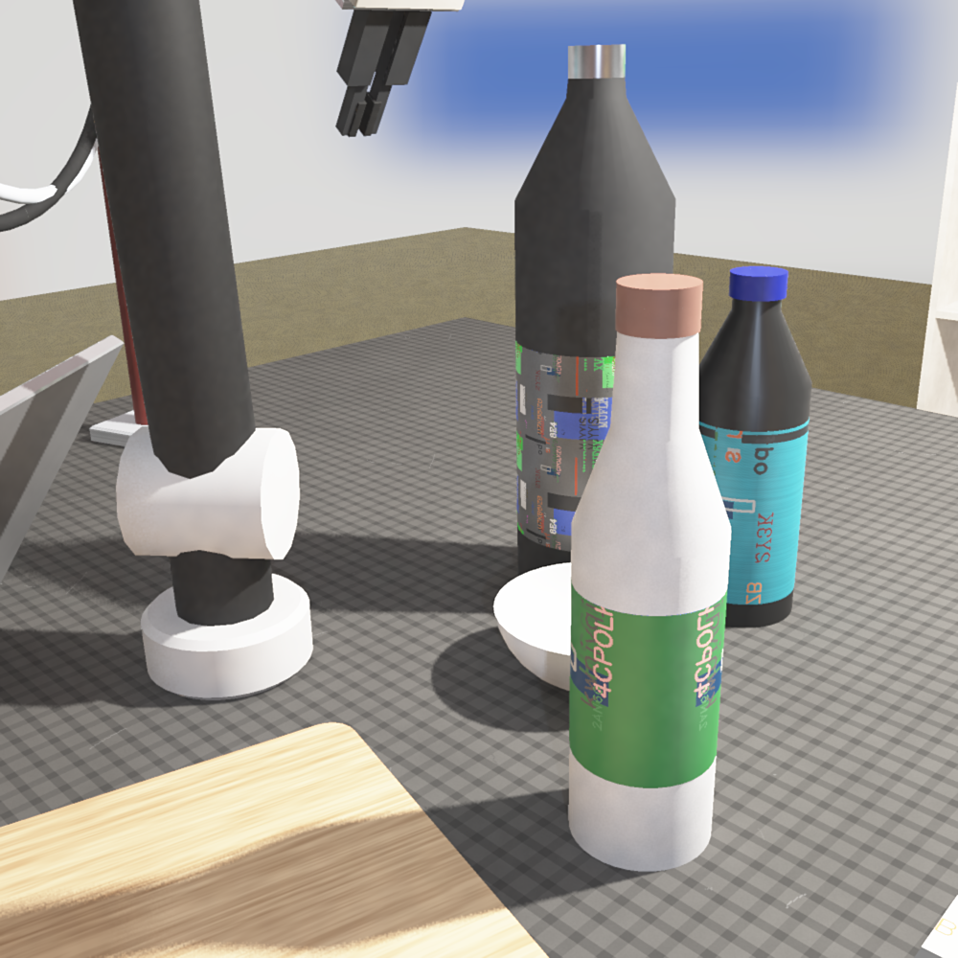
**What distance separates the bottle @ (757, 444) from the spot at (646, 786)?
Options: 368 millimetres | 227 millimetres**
227 millimetres

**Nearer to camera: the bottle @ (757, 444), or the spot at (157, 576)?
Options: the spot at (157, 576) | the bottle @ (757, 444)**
the bottle @ (757, 444)

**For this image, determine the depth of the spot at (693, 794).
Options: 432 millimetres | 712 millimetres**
432 millimetres

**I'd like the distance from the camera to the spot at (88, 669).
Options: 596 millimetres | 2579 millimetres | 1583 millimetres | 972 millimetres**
596 millimetres

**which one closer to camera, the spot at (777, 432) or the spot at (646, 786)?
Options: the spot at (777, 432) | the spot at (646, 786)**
the spot at (646, 786)

